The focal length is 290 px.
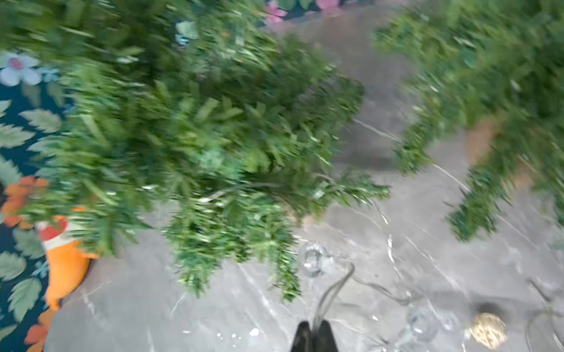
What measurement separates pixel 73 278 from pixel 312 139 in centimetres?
60.8

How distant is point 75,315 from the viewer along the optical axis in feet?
2.059

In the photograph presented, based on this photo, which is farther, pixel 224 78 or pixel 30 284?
pixel 30 284

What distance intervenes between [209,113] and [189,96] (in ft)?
0.061

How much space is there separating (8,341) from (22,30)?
29.43 inches

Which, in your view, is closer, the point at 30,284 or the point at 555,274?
the point at 555,274

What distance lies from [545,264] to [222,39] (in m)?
0.392

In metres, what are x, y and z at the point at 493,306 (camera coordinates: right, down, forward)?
(0.238, 0.136, 0.311)

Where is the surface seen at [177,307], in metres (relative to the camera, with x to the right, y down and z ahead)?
(-0.172, 0.207, 0.513)

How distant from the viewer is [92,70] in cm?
19.3

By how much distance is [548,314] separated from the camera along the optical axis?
28.6cm

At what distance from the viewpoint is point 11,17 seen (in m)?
0.166

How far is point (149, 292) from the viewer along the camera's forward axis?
0.554m

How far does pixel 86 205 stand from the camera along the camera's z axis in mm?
207

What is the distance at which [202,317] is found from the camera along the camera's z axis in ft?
1.591

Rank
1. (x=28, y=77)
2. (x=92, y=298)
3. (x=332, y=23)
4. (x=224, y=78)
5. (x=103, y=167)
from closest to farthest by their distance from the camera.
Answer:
(x=103, y=167), (x=224, y=78), (x=332, y=23), (x=92, y=298), (x=28, y=77)

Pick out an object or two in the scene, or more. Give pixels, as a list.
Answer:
- clear bulb (311, 261)

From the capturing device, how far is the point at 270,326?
1.400ft
